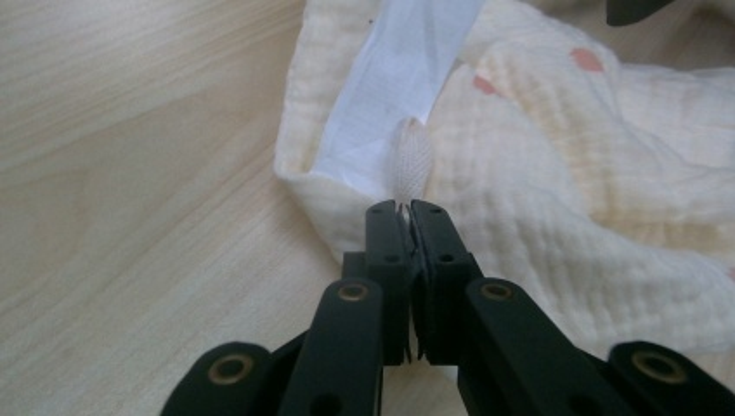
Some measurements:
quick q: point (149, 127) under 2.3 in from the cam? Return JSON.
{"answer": false}

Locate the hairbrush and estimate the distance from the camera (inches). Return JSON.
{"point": null, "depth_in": null}

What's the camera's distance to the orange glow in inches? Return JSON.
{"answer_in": null}

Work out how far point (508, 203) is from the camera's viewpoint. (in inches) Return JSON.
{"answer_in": 4.1}

